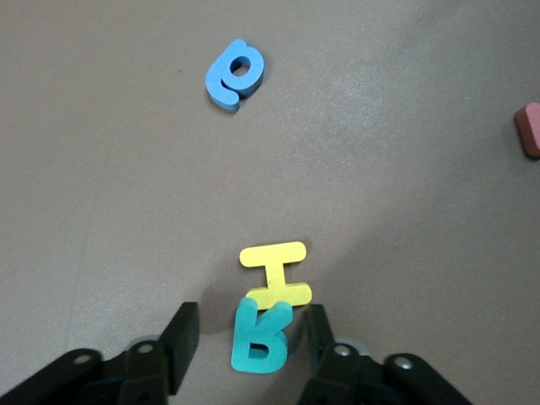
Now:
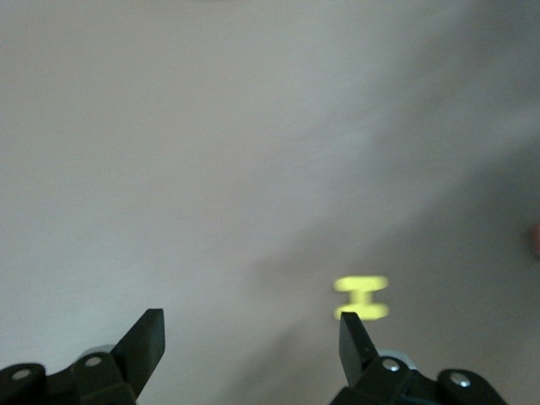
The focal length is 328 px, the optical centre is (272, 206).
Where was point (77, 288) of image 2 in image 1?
out of view
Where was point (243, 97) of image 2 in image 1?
[67, 16]
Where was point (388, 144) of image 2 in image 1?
[281, 42]
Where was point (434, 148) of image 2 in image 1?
[348, 34]
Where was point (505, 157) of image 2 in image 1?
[455, 28]
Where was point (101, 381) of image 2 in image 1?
on the gripper
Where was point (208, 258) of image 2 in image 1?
[46, 251]
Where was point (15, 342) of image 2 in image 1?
out of view
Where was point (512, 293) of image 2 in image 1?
[499, 222]
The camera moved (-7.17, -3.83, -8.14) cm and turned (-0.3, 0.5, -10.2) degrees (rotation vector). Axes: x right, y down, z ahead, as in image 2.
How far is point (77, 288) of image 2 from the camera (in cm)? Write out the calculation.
Match in image 1: out of view, so can't triangulate
Depth by eye ≈ 24.5 cm
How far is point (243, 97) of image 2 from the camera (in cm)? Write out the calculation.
Match in image 1: (67, 16)
Lens distortion: small
Corrected for the turn = (67, 16) rotated by (0.3, -0.5, 10.2) degrees = (100, -21)
Parallax in x = 100 − 243 = -143 px
Pixels from centre = 100 − 272 = -172 px
Depth = (focal length × move right − pixels from centre × move ahead) ÷ parallax = (328 × (-7.17) − (-172) × (-8.14)) ÷ (-143) = (-2351.76 − 1400.08) ÷ (-143) = -3751.84 ÷ (-143) = 26.2 cm
